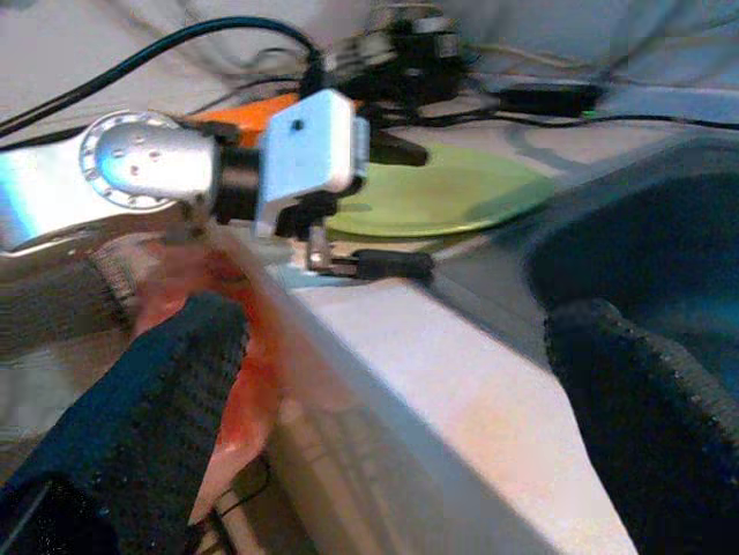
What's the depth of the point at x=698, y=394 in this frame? about 6.3 cm
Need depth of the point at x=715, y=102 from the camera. about 51.7 cm
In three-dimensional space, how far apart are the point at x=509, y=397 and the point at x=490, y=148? about 39.0 cm
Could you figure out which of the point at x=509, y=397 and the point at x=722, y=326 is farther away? the point at x=722, y=326
